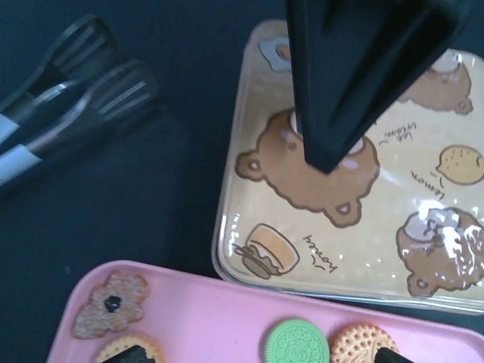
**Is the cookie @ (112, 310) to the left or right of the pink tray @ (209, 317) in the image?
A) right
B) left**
B)

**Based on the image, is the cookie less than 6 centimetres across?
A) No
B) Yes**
B)

